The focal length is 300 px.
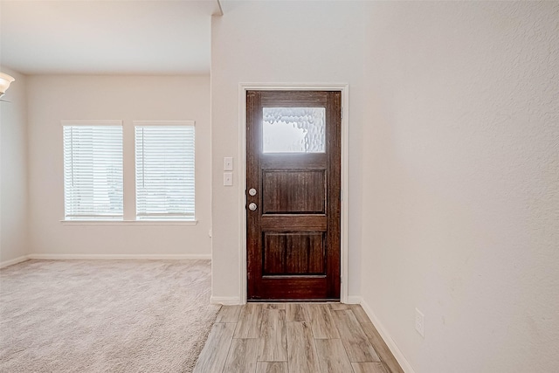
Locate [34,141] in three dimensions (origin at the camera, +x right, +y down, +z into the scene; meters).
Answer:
(-3.55, -0.66, 4.34)

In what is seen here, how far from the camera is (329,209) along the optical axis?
2.80 meters

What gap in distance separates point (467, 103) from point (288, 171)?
171cm

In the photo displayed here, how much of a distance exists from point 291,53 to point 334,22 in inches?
19.5

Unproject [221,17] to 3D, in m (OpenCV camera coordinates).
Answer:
(-0.53, -1.53, 2.71)

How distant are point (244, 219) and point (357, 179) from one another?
1122 mm

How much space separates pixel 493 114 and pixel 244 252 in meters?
2.20

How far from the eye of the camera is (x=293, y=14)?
9.00 feet

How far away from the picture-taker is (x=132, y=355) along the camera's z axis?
1.97m

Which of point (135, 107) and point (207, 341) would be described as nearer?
point (207, 341)

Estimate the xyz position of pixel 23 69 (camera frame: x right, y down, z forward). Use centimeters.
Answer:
(-351, -160, 410)

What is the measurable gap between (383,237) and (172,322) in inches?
71.2

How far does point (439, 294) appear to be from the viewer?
1.44 metres

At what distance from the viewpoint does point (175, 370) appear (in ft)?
5.94

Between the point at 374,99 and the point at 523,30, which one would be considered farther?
the point at 374,99

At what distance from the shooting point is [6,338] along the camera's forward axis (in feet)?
7.22

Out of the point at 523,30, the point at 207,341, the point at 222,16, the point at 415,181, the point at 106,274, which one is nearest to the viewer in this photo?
the point at 523,30

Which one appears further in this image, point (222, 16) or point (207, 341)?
point (222, 16)

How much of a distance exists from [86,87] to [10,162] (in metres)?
1.43

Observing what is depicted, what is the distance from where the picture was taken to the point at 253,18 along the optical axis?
2.72m

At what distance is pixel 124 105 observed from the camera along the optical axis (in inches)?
169

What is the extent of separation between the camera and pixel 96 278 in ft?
11.6

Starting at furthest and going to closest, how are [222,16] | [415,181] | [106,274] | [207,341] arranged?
[106,274]
[222,16]
[207,341]
[415,181]
